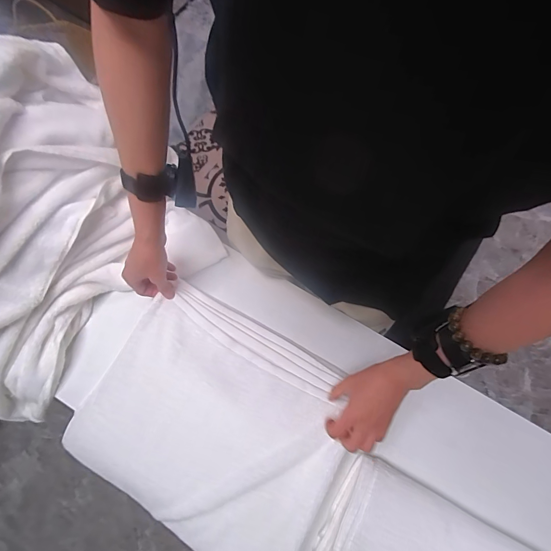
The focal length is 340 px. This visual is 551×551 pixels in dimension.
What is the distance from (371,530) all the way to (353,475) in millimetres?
91

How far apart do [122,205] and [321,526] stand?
2.159ft

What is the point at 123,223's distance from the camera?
66.4 cm

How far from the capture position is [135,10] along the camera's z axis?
327mm

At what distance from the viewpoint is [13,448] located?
1289 mm

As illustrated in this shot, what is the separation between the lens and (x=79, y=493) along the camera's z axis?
123.1 centimetres

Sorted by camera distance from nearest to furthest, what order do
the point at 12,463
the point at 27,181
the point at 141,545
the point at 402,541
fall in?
1. the point at 402,541
2. the point at 27,181
3. the point at 141,545
4. the point at 12,463

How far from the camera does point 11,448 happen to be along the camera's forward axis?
1300 mm

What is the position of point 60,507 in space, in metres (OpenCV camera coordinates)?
(-0.777, 0.849, 1.198)

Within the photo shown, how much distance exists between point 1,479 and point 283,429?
1339 mm

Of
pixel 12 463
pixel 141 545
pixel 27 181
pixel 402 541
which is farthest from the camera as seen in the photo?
pixel 12 463

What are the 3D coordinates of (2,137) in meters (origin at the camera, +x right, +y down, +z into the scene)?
(-0.393, -0.195, 0.530)

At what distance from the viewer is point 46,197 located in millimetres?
575

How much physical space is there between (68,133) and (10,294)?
27.7cm

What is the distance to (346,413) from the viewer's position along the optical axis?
45.7 centimetres

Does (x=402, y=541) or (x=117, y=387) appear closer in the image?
(x=402, y=541)

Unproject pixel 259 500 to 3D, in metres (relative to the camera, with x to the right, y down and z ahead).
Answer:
(-0.023, 0.339, 0.483)

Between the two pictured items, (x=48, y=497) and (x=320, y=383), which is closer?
(x=320, y=383)

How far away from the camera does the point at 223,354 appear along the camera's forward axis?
0.575m

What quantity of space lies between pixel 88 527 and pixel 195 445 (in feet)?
3.288

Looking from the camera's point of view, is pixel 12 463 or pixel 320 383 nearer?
pixel 320 383

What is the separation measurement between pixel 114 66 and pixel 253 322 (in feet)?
1.327

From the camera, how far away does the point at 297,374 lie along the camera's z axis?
0.560 m
